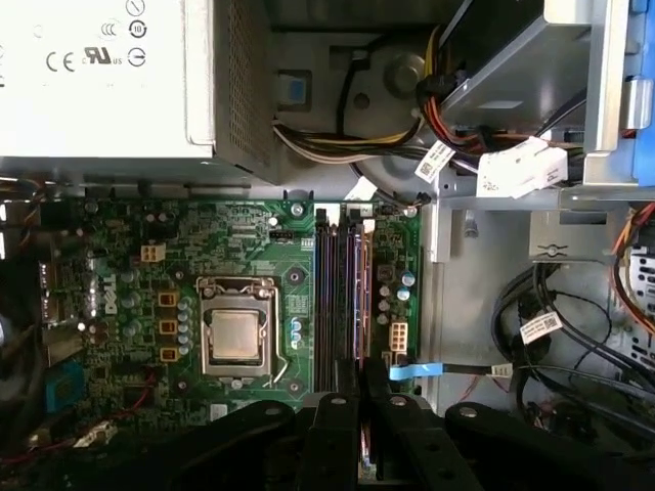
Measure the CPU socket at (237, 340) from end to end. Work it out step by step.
Physical size ≈ 6.6 cm
Opposite edges: (237, 277), (237, 376)
Size in the image = 376 - 277 = 99 px
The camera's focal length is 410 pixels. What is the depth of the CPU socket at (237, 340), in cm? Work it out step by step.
Distance = focal length · physical size / size in the image = 410 · 6.6 / 99 = 27.3 cm
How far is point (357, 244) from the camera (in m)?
0.25
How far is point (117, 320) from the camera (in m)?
0.27
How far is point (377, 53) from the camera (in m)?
0.26
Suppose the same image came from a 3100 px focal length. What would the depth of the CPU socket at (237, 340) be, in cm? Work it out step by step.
Distance = focal length · physical size / size in the image = 3100 · 6.6 / 99 = 206.7 cm
